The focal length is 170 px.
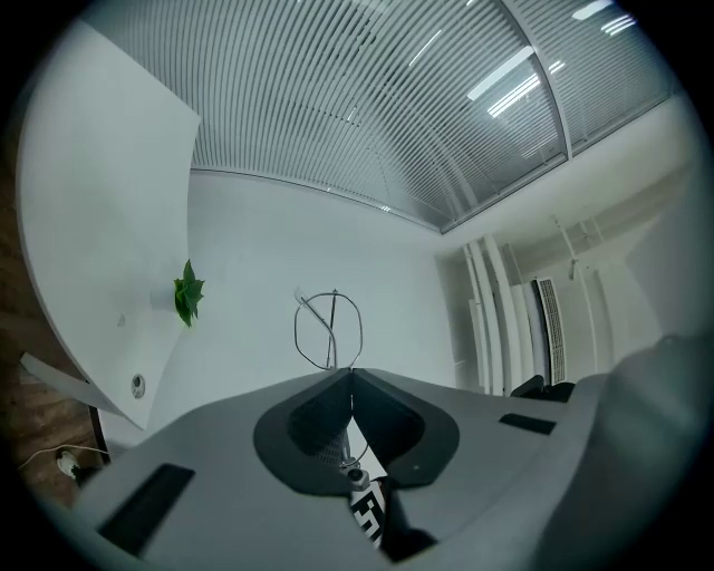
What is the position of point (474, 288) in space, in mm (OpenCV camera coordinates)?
(1012, 26, 1277)

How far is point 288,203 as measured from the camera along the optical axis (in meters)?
0.799

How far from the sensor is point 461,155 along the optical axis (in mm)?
599

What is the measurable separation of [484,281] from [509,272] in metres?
0.464

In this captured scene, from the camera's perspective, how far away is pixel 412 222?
1.062 m

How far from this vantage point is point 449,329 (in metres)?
1.367

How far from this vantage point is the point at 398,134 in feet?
1.706

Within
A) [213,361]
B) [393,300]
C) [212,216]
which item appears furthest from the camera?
[393,300]

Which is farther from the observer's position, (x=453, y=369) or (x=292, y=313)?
(x=453, y=369)

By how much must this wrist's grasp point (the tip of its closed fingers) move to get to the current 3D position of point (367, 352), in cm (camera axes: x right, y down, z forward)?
(5.1, 32.1, 78.0)

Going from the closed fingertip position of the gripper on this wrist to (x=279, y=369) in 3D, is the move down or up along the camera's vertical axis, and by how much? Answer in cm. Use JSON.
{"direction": "down", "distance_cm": 31.0}

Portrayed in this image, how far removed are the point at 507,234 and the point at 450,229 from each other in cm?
63.8

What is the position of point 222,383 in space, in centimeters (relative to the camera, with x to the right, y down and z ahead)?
(-52.8, 38.6, 50.2)

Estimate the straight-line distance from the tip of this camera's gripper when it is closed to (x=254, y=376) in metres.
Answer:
0.711

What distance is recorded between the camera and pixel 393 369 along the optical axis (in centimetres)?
94.5

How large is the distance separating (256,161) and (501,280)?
5.730 feet

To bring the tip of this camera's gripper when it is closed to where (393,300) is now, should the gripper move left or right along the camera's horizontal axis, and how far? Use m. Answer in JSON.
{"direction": "right", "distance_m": 0.232}

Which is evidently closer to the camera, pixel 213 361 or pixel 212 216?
pixel 213 361

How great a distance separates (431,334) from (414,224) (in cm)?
83.0

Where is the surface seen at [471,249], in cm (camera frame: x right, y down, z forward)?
(102.4, -32.3, 132.4)

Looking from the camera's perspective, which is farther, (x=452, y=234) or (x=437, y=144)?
(x=452, y=234)

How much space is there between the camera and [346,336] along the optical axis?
2.797 feet

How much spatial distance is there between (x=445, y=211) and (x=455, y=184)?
0.837 ft

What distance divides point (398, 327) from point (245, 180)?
1.180 meters

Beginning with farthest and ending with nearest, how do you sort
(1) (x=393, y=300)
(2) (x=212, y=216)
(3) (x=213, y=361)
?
1. (1) (x=393, y=300)
2. (2) (x=212, y=216)
3. (3) (x=213, y=361)

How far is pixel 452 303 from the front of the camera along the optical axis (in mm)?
1508

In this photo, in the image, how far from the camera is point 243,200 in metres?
0.711
